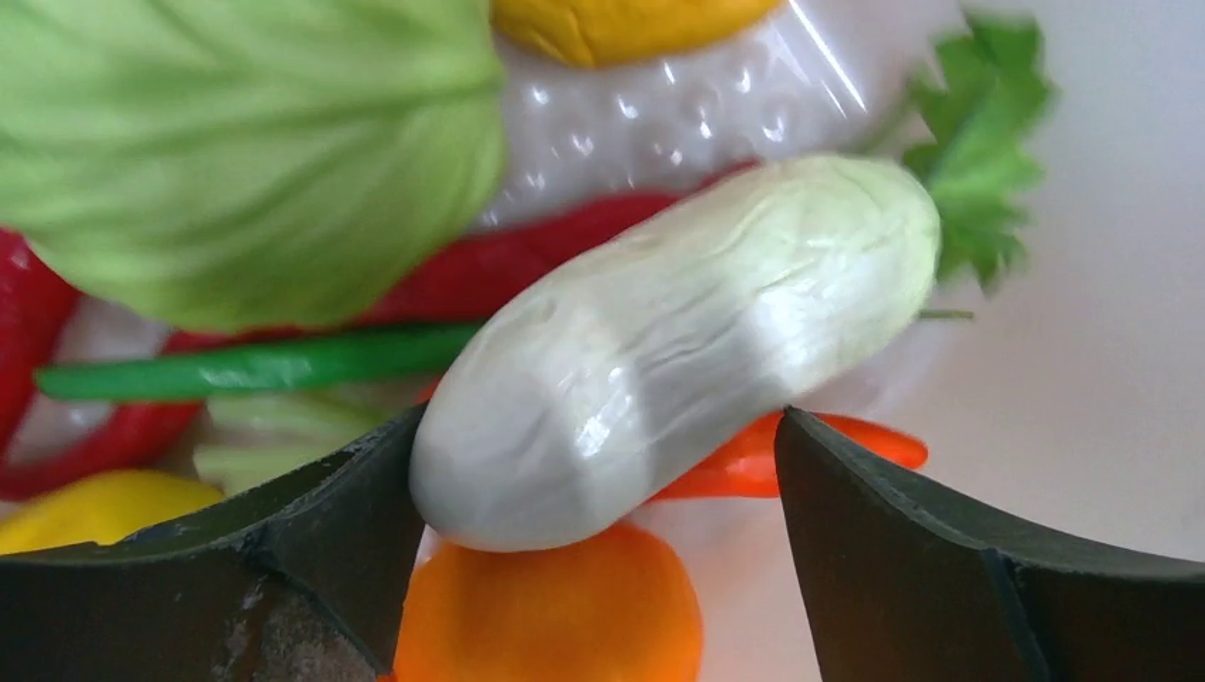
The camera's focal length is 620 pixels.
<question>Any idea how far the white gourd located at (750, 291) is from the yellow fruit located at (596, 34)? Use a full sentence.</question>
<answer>The yellow fruit located at (596, 34) lies at a distance from the white gourd located at (750, 291) of about 2.9 inches.</answer>
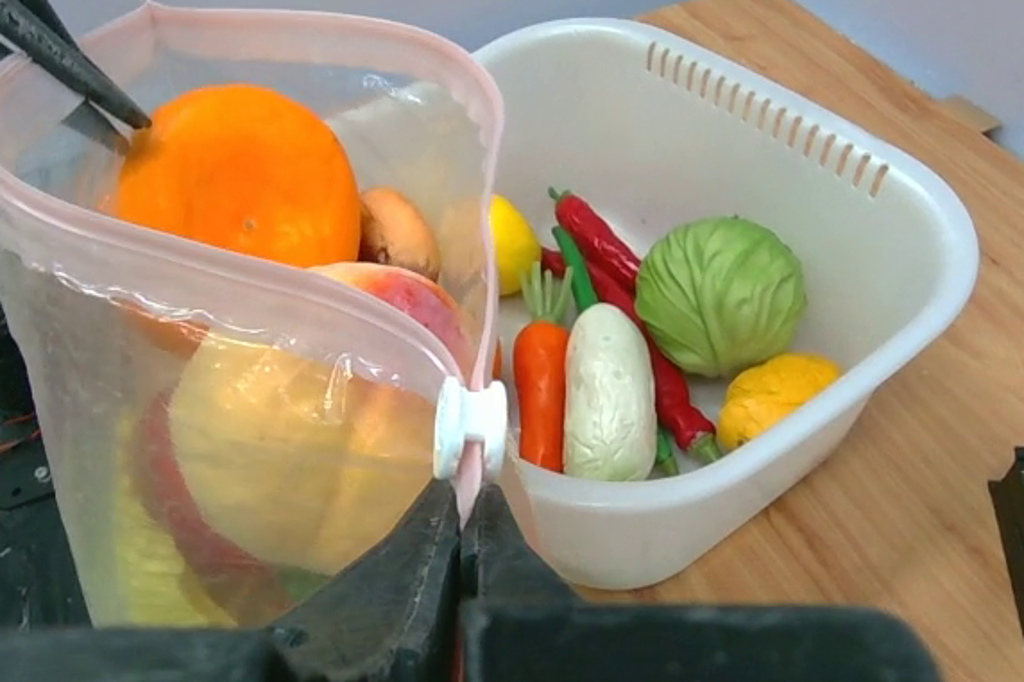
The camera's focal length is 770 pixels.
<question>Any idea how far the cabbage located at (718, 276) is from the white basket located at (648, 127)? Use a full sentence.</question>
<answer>The white basket located at (648, 127) lies at a distance from the cabbage located at (718, 276) of about 5.8 inches.</answer>
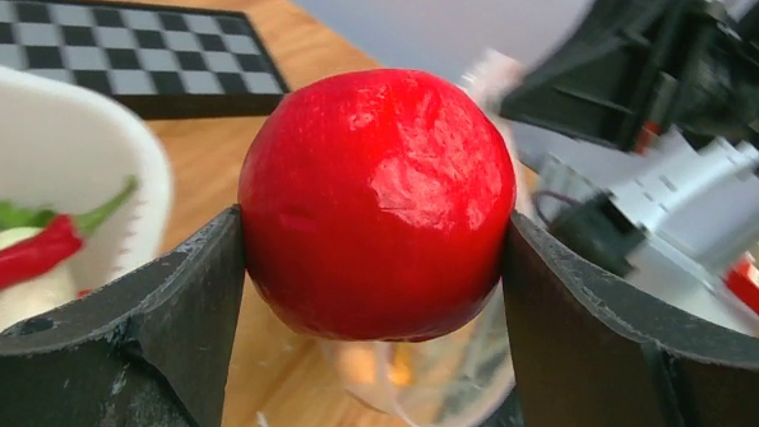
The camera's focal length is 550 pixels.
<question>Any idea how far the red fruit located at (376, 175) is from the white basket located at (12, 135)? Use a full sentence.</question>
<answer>The white basket located at (12, 135) lies at a distance from the red fruit located at (376, 175) of about 14.2 inches.</answer>
